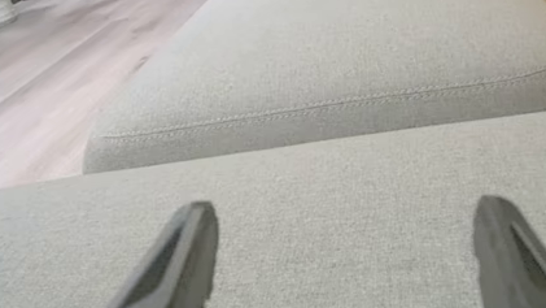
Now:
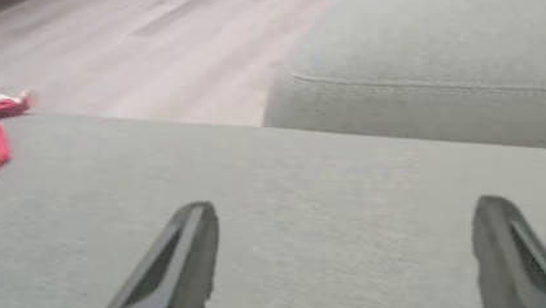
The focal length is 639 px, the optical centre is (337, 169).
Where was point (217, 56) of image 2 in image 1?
[41, 147]
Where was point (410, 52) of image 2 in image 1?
[193, 101]
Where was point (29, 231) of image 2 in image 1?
out of view
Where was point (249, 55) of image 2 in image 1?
[74, 140]
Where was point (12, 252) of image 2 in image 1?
out of view
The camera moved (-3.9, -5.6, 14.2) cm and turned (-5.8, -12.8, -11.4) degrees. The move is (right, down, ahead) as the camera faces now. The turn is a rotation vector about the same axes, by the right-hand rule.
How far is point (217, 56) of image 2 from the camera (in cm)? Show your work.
In image 1: (41, 147)
Lens distortion: small
Corrected for the turn = (41, 147) rotated by (5.8, 12.8, 11.4) degrees = (213, 45)
Parallax in y = 45 - 56 = -11 px
Pixels from centre = 45 - 169 = -124 px
Depth = (focal length * move down - pixels from centre * move ahead) / parallax = (639 * (-5.6) - (-124) * 14.2) / (-11) = (-3578.4 - (-1760.8)) / (-11) = -1817.6 / (-11) = 165.2 cm
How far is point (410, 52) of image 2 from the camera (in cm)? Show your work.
In image 1: (193, 101)
Lens distortion: small
Corrected for the turn = (193, 101) rotated by (5.8, 12.8, 11.4) degrees = (359, 24)
Parallax in x = 359 - 410 = -51 px
Pixels from centre = 359 - 337 = 22 px
Depth = (focal length * move right - pixels from centre * move ahead) / parallax = (639 * (-3.9) - 22 * 14.2) / (-51) = (-2492.1 - 312.4) / (-51) = -2804.5 / (-51) = 55.0 cm
